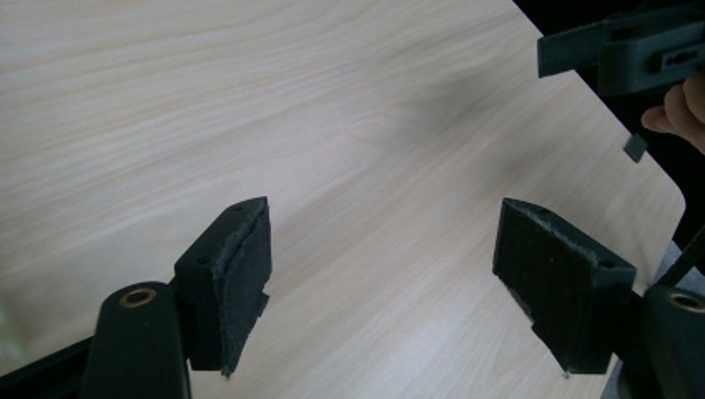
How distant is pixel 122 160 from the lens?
193mm

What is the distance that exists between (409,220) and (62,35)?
0.24m

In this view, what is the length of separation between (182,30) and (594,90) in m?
0.45

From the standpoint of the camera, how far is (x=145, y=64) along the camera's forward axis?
0.723ft

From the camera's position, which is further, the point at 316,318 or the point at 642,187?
the point at 642,187

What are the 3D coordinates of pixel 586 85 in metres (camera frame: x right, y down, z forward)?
(0.275, -0.134, 0.421)

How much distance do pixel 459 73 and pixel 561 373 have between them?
25.6 centimetres

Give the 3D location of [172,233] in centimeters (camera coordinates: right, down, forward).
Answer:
(-9.4, 1.8, 18.7)

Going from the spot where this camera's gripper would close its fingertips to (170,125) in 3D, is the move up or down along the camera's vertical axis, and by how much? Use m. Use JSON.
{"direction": "up", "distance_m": 0.051}

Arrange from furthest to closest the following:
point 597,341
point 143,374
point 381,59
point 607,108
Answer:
point 607,108
point 381,59
point 597,341
point 143,374

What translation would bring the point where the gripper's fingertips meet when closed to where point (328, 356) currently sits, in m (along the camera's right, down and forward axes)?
(-0.023, 0.076, 0.078)

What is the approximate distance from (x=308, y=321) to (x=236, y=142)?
115 millimetres

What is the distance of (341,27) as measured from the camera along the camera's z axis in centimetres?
30.0

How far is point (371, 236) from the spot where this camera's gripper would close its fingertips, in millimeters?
118

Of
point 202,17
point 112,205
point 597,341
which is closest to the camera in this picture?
point 597,341

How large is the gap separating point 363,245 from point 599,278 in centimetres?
16.5

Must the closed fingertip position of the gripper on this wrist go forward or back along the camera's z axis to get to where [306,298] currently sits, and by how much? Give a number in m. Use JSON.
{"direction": "forward", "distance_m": 0.086}

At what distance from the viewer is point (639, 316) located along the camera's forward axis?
64 mm

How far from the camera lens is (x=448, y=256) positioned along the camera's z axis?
24.7cm

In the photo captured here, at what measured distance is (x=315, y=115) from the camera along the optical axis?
9.96 inches

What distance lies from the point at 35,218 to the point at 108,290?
48 mm

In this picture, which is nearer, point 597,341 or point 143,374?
point 143,374

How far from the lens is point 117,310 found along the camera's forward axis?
0.203 ft

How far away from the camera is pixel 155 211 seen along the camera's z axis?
0.19m

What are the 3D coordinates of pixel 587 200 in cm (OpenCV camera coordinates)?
(21.8, 0.1, 33.3)

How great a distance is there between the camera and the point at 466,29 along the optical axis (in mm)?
371

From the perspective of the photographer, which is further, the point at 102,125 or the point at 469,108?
the point at 469,108
